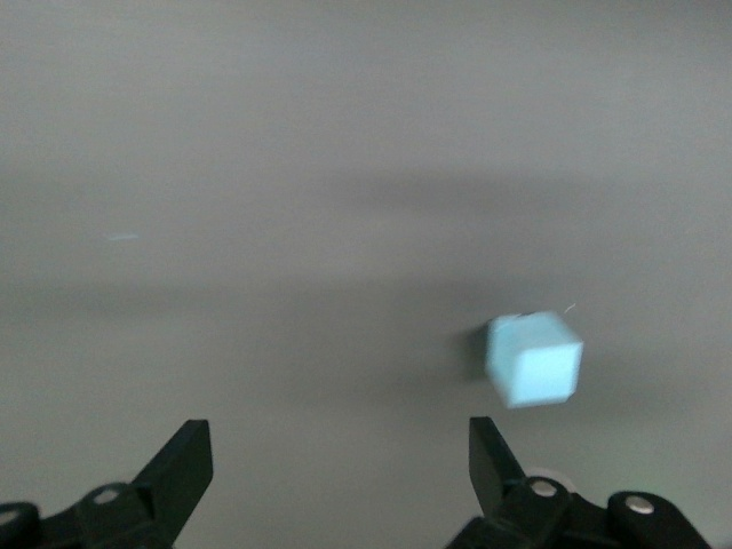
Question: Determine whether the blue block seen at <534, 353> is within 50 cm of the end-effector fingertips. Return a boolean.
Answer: true

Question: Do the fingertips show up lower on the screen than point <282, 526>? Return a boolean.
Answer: false

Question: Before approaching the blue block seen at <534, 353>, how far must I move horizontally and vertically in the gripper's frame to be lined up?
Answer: right 15.4 cm, down 2.2 cm

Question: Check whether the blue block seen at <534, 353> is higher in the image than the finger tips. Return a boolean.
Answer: true

